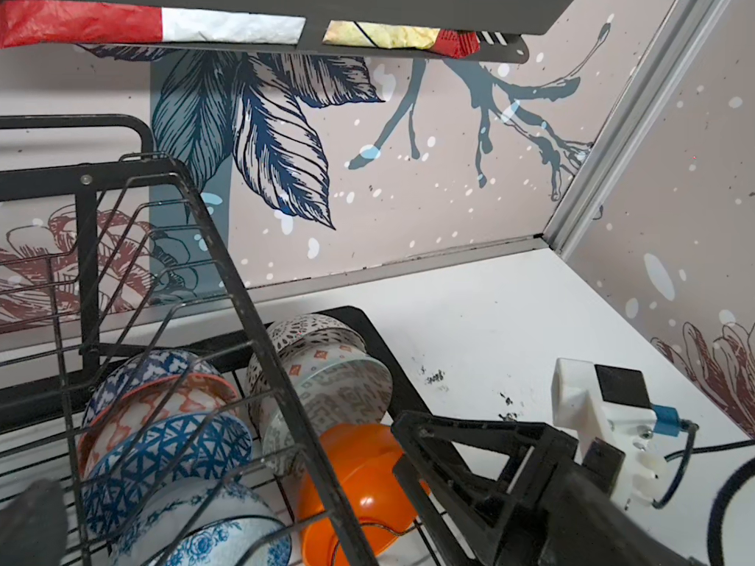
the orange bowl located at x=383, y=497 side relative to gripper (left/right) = right
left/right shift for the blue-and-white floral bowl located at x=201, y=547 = left 55 mm
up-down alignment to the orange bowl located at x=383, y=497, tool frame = down 231 mm
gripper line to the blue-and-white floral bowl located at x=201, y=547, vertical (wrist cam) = down 189 mm
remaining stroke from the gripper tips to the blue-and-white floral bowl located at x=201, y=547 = 108 mm
